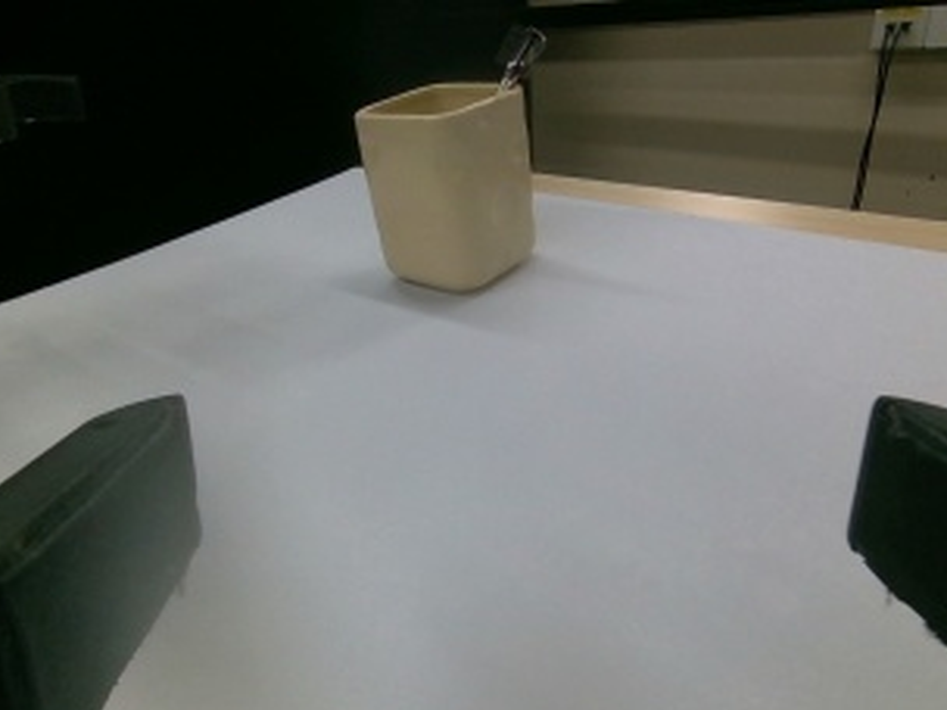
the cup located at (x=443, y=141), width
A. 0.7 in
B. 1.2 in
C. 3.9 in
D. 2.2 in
C. 3.9 in
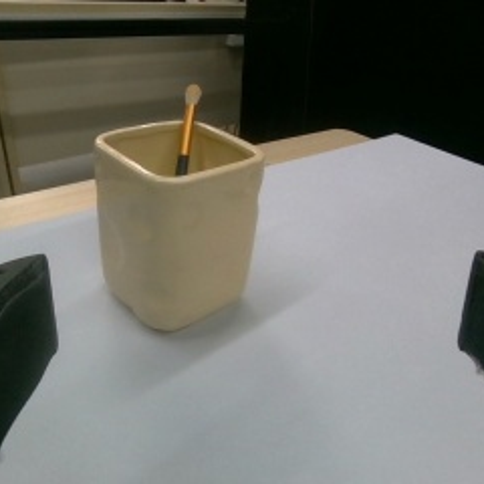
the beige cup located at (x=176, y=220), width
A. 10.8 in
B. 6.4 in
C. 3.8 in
C. 3.8 in
